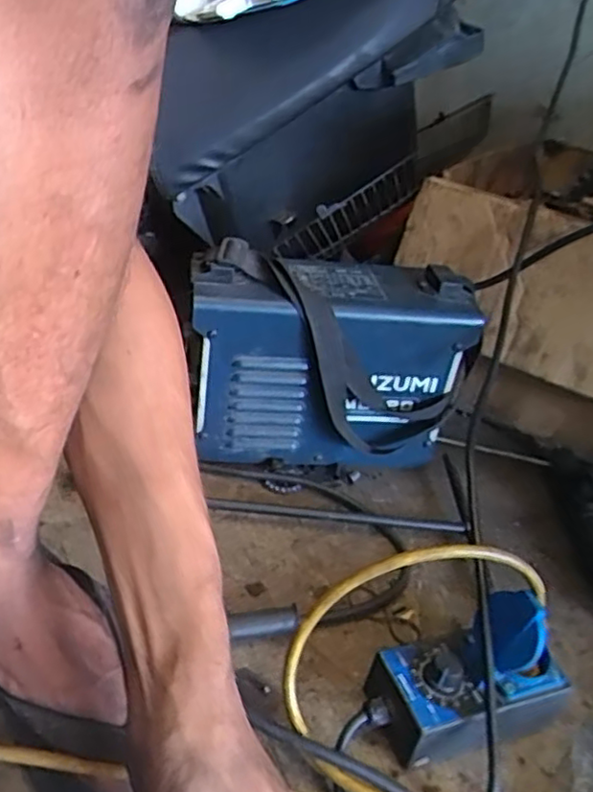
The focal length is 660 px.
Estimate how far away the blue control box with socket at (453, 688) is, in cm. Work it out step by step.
Edge pixels: (366, 699), (543, 610)
True size: about 12.6 cm
Apparent size = sqrt((543 - 366)^2 + (699 - 610)^2) = 198 px
Depth = focal length * true size / apparent size = 660 * 12.6 / 198 = 42.0 cm
